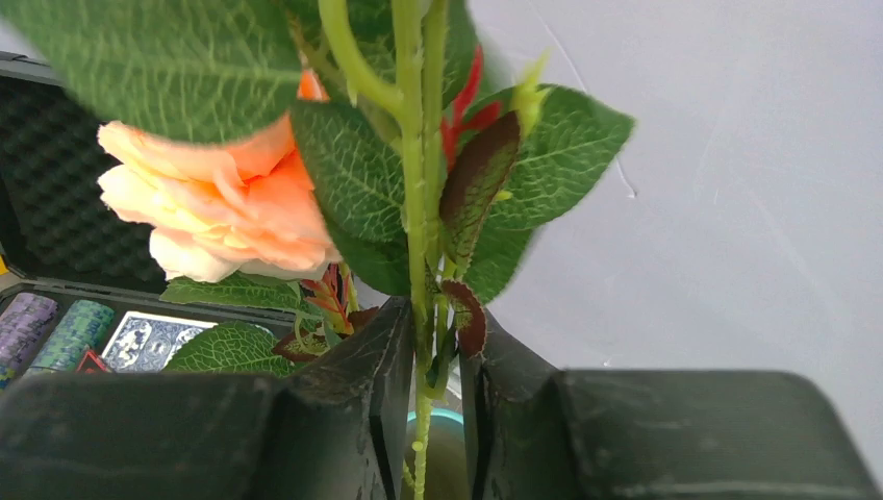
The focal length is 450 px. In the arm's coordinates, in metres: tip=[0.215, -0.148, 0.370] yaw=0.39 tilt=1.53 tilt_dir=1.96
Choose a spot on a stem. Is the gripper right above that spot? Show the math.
Stem: at (372, 85)
Spot straight below the gripper: (434, 302)
Error right in the picture ≈ -0.020 m
Error up in the picture ≈ 0.002 m
Picture right, in the arm's axes = (cos(yaw), sin(yaw)) = (cos(0.39), sin(0.39)) = (0.925, 0.380)
Picture up, in the arm's axes = (-sin(yaw), cos(yaw)) = (-0.380, 0.925)
Move = error right × picture right + error up × picture up = -0.020 × (0.925, 0.380) + 0.002 × (-0.380, 0.925) = (-0.019, -0.006) m
Target = tip + move = (0.215, -0.148) + (-0.019, -0.006) = (0.196, -0.154) m
Distance to move = √((-0.019)² + (-0.006)²) = 0.01992 m
Lined up (within 0.02 m)? 0.01992 < 0.02, so yes
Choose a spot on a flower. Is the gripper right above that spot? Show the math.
Flower: at (225, 200)
Spot straight below the gripper: (434, 302)
Error right in the picture ≈ -0.054 m
Error up in the picture ≈ -0.004 m
Picture right, in the arm's axes = (cos(yaw), sin(yaw)) = (cos(0.39), sin(0.39)) = (0.925, 0.380)
Picture up, in the arm's axes = (-sin(yaw), cos(yaw)) = (-0.380, 0.925)
Move = error right × picture right + error up × picture up = -0.054 × (0.925, 0.380) + (-0.004) × (-0.380, 0.925) = (-0.048, -0.024) m
Target = tip + move = (0.215, -0.148) + (-0.048, -0.024) = (0.167, -0.172) m
Distance to move = √((-0.048)² + (-0.024)²) = 0.054 m
Lined up (within 0.02 m)? 0.054 ≥ 0.02, so no
